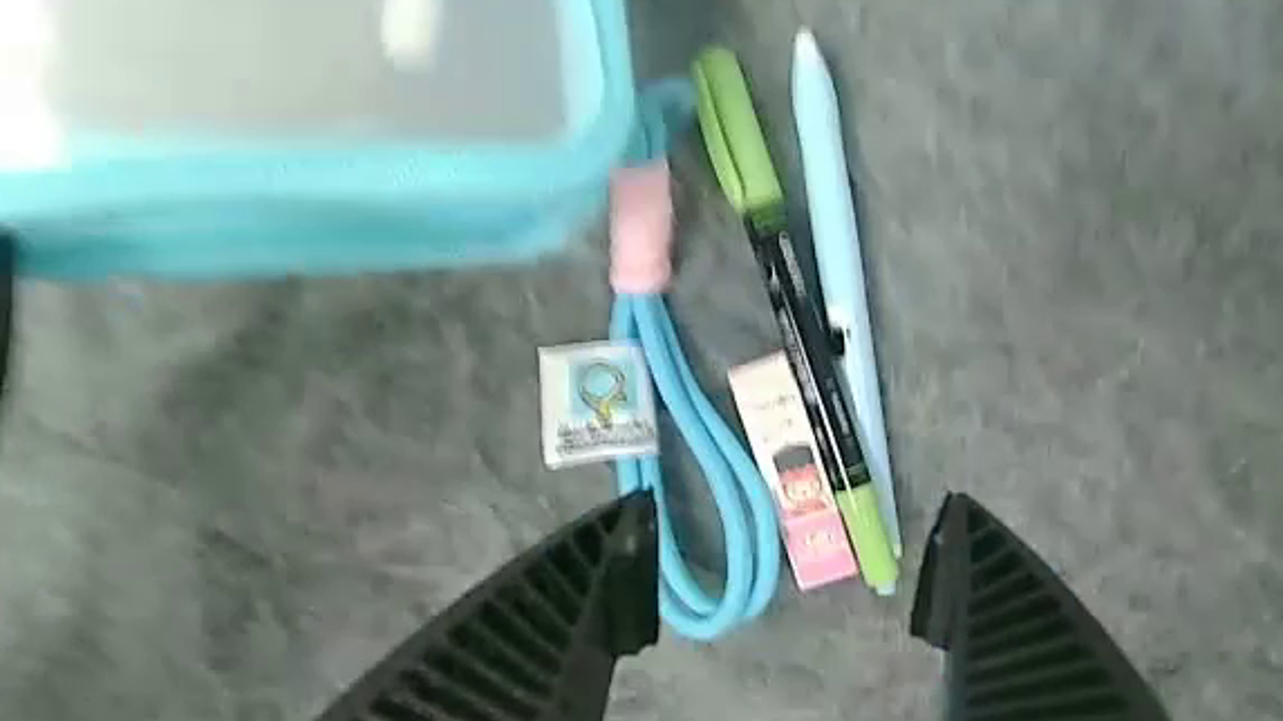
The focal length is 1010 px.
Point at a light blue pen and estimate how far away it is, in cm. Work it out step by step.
Position in the image: (813, 90)
Edge pixels: (803, 30), (875, 496)
Size in the image = √((875 - 803)² + (496 - 30)²) = 472 px
Real size ≈ 11.8 cm
Depth = focal length · real size / size in the image = 1010 · 11.8 / 472 = 25.2 cm
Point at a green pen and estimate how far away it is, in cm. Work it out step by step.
Position in the image: (733, 139)
Edge pixels: (705, 52), (885, 594)
Size in the image = √((885 - 705)² + (594 - 52)²) = 571 px
Real size ≈ 14.3 cm
Depth = focal length · real size / size in the image = 1010 · 14.3 / 571 = 25.3 cm
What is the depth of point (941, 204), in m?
0.260
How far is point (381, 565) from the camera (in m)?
0.265
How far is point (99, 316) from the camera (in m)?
0.260
